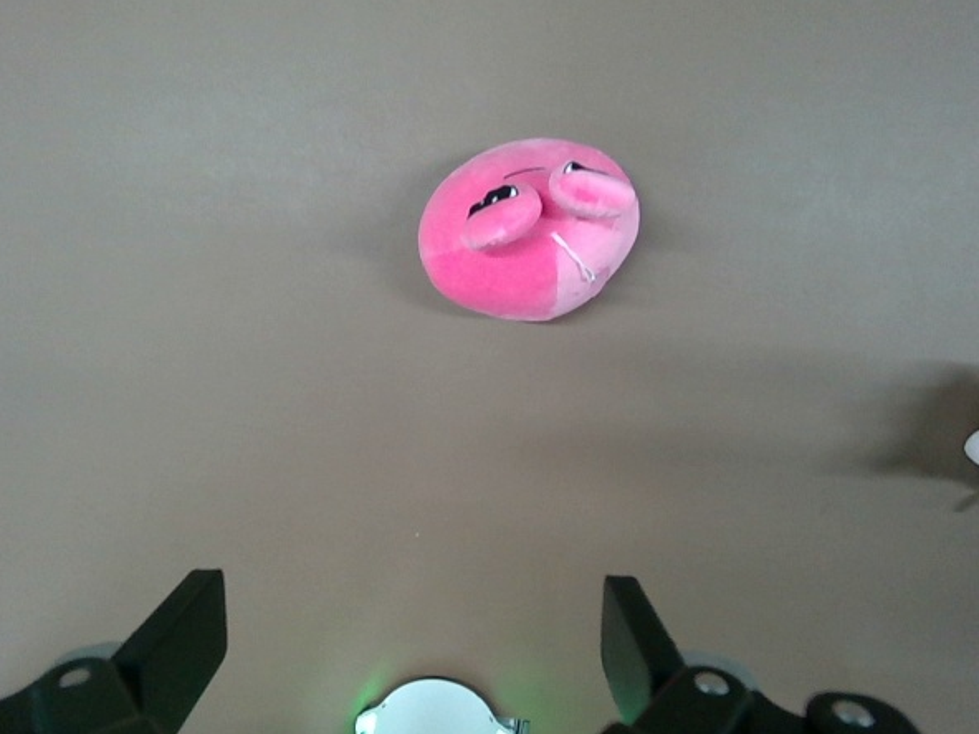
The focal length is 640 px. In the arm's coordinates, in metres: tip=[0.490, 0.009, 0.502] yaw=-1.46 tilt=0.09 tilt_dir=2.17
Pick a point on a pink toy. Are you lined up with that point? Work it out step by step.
Pink toy: at (528, 227)
Spot straight below the gripper: (485, 372)
Gap right in the image ≈ 0.038 m
Gap up in the image ≈ 0.125 m
Image right, in the arm's axes = (cos(yaw), sin(yaw)) = (cos(-1.46), sin(-1.46)) = (0.111, -0.994)
Image up, in the arm's axes = (-sin(yaw), cos(yaw)) = (0.994, 0.111)
Move = gap right · image right + gap up · image up = 0.038 · (0.111, -0.994) + 0.125 · (0.994, 0.111) = (0.128, -0.024) m
Goal = tip + move = (0.490, 0.009) + (0.128, -0.024) = (0.618, -0.015) m
Length of the move = √(0.128² + (-0.024)²) = 0.130 m
Lined up (within 0.02 m)? 0.130 ≥ 0.02, so no
